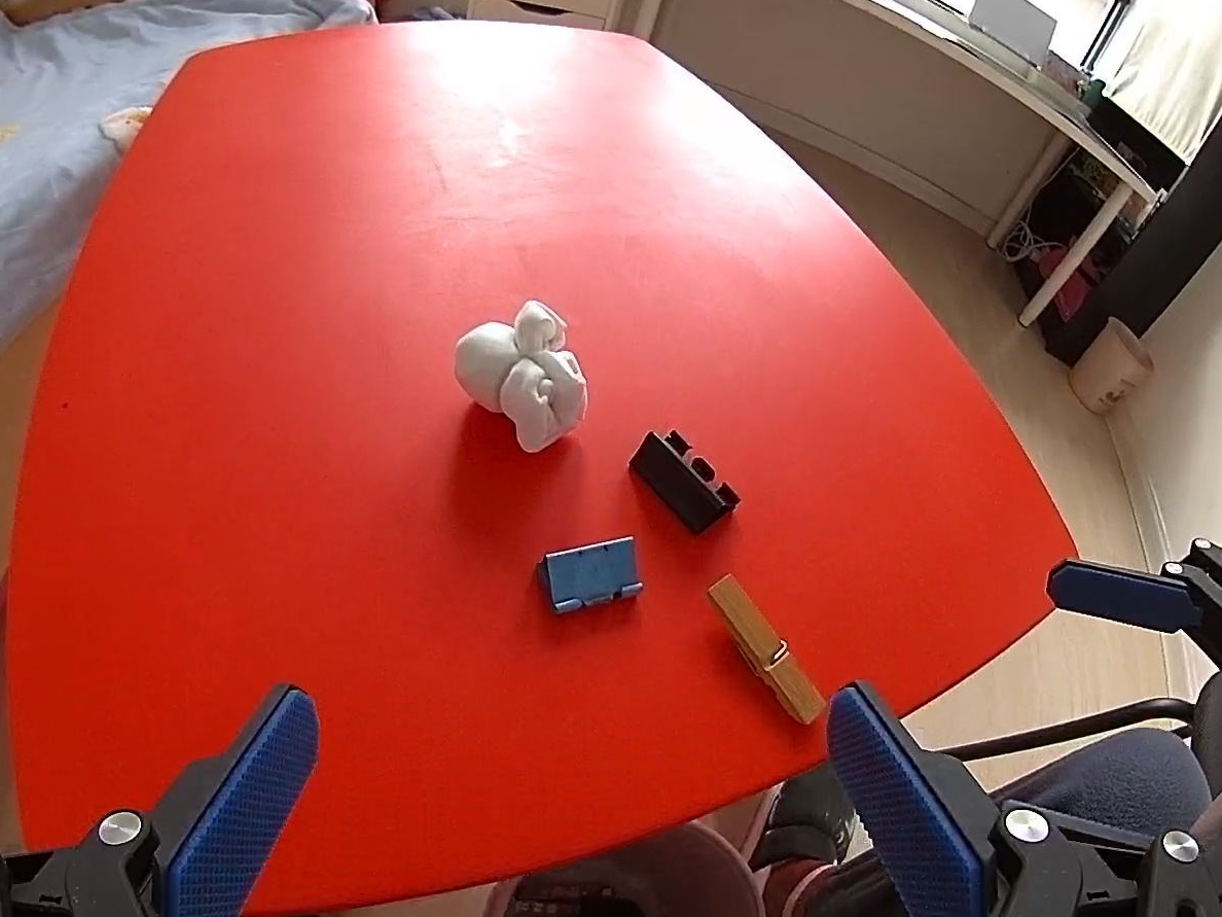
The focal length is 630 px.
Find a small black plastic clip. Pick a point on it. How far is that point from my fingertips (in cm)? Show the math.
Where the fingertips would meet: pixel (572, 685), depth ≈ 13.1 cm
Small black plastic clip: pixel (682, 481), depth ≈ 23.4 cm
Forward = object depth - fingertip depth = 23.4 - 13.1 = 10.3 cm
Right of the fingertips ≈ 4.1 cm
Down from the fingertips ≈ -4.9 cm
Total distance = √(forward² + right² + down²) = √(10.3² + 4.1² + (-4.9)²) = 12.1 cm
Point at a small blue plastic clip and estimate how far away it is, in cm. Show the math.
Location: (588, 574)
Opposite edges: (542, 587), (636, 567)
Apparent size = √((636 - 542)² + (587 - 567)²) = 96 px
Actual size ≈ 3.3 cm
Depth = focal length · actual size / apparent size = 630 · 3.3 / 96 = 21.7 cm
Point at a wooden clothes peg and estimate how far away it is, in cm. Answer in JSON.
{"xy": [762, 649], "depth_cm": 20.8}
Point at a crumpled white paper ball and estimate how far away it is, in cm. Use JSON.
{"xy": [523, 373], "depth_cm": 21.4}
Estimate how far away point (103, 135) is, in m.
0.411
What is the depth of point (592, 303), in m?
0.297
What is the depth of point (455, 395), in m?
0.250
